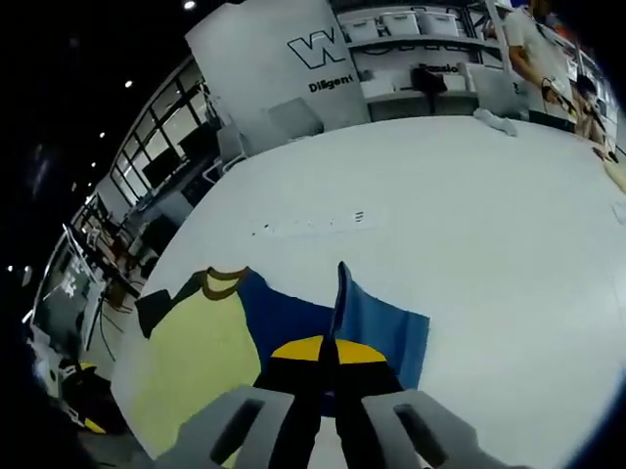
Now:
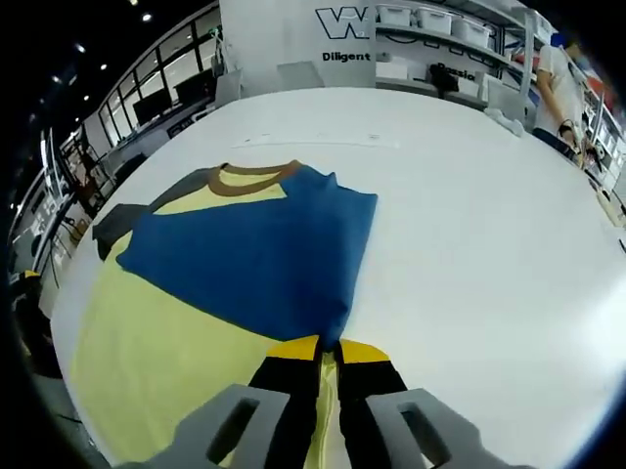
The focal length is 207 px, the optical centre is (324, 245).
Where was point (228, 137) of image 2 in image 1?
[236, 225]
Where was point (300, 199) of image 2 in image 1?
[299, 314]
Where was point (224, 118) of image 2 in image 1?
[229, 194]
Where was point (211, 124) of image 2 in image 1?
[219, 202]
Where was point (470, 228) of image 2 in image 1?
[441, 314]
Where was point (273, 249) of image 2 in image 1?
hidden
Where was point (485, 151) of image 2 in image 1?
[475, 189]
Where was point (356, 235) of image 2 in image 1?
hidden
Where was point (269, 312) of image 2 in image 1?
hidden
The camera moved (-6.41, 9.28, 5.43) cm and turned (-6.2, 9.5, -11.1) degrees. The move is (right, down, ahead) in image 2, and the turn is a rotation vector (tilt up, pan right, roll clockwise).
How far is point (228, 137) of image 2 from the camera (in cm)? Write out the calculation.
Same point in image 1: (236, 225)
Lens distortion: too large to triangulate
Depth by eye ~ 37.9 cm
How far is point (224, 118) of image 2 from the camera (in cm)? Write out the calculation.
Same point in image 1: (229, 194)
Lens distortion: too large to triangulate
Depth by eye ~ 52.5 cm
